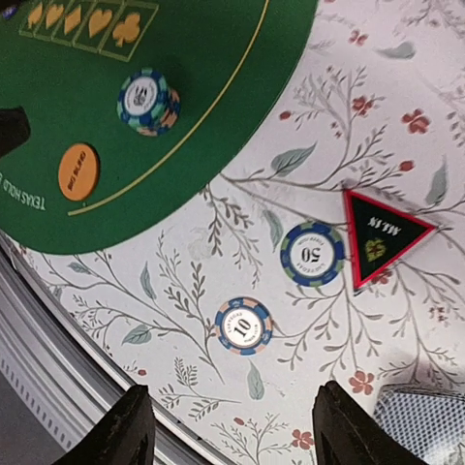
Give the two-axis move, ignoring depth, that centers the gripper on the triangular marker. (in mm) No need to be exact. Use a full sentence.
In the wrist camera view, aligning the jaws with the triangular marker takes a move of 90 mm to the right and 10 mm up.
What forward advance puts the fingertips level with the triangular marker in mm? No need to be exact. Use a full sentence.
Moving straight along its axis, the tool tip reaches the level of the triangular marker after 99 mm.
